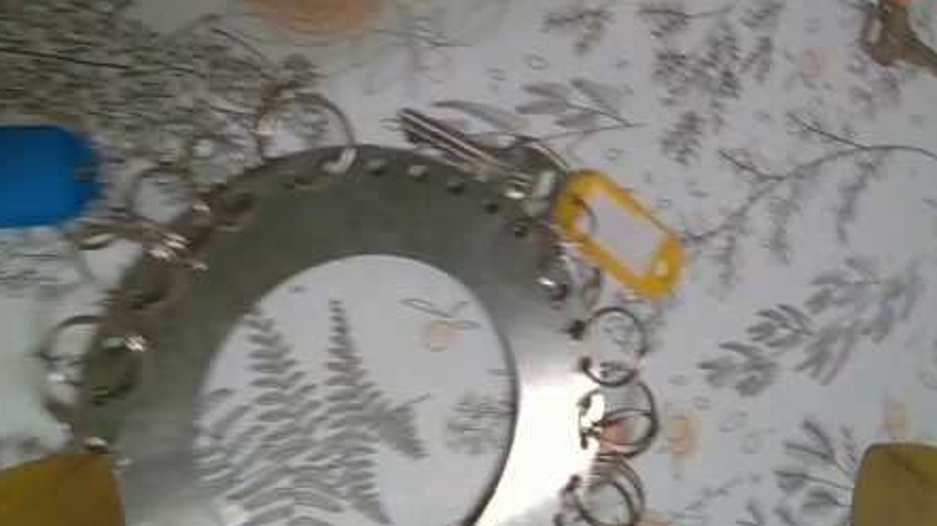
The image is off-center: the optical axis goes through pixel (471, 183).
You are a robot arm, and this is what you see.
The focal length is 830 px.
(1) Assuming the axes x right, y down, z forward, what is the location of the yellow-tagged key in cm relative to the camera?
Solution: (3.7, 0.9, 24.4)
